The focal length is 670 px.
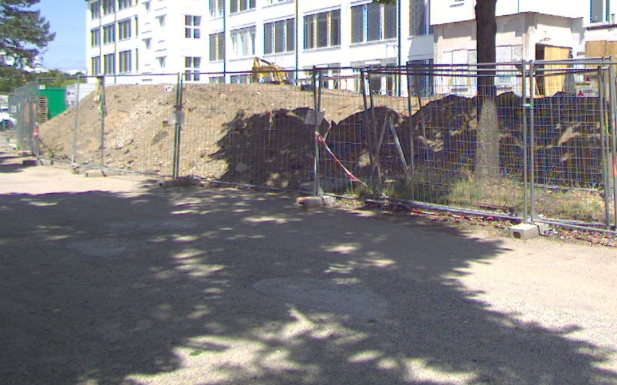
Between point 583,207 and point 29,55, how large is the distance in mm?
65217

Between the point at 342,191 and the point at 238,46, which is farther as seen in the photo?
the point at 238,46

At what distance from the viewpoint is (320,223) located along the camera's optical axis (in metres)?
8.37

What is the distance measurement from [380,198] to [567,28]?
27771 mm

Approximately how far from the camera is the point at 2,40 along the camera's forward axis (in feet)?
206

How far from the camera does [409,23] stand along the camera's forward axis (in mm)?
43350

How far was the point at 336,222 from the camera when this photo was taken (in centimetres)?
843

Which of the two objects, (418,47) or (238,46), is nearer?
(418,47)

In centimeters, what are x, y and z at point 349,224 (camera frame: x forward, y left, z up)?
(832, -52, -37)

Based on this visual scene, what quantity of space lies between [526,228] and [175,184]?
6534mm

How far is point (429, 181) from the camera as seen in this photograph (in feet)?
33.1

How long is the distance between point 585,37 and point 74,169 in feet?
88.0

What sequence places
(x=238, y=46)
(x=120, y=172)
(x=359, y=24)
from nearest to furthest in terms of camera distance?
(x=120, y=172), (x=359, y=24), (x=238, y=46)

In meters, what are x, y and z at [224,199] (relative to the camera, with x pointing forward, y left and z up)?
(10.30, 1.20, -0.08)

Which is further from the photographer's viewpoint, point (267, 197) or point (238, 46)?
point (238, 46)

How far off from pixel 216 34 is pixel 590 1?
4238 cm

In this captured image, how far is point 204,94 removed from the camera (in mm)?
19822

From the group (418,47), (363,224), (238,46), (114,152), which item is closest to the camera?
(363,224)

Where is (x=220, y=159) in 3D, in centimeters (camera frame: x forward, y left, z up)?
(1364, 169, 64)

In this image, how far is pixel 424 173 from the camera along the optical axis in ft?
35.4

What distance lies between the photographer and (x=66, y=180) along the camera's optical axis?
1291 cm

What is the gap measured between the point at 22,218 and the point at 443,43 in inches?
1206

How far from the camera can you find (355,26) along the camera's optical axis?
160ft
